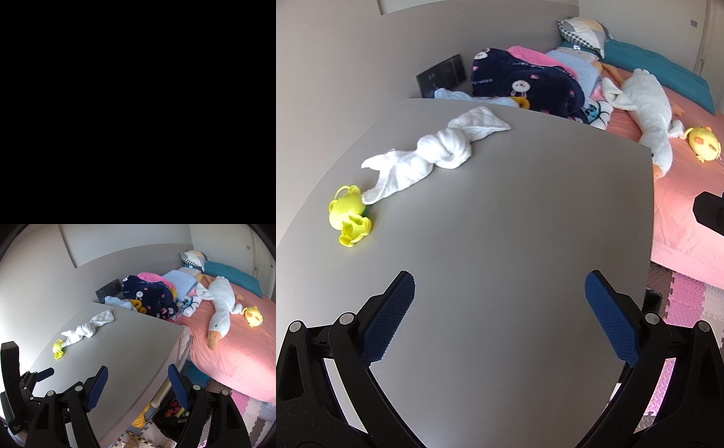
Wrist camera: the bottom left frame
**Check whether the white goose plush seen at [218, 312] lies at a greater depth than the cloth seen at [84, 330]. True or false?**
True

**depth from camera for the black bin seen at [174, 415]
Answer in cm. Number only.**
64.4

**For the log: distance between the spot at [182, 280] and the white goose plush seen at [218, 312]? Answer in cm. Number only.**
39.8

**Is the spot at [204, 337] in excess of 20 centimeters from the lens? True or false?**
True

